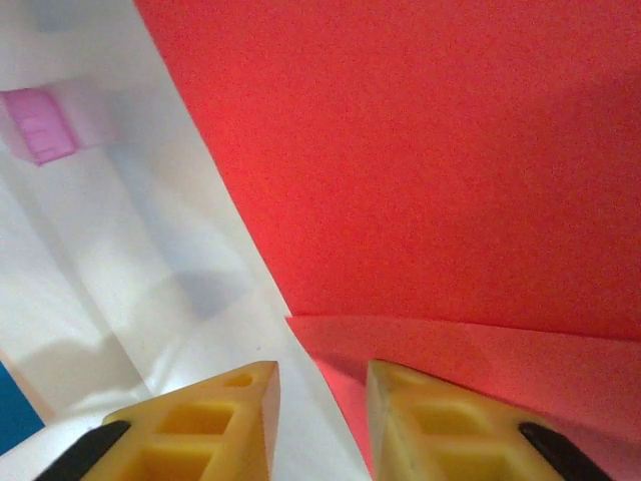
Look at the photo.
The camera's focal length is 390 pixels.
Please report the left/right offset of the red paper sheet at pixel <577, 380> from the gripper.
1.6 in right
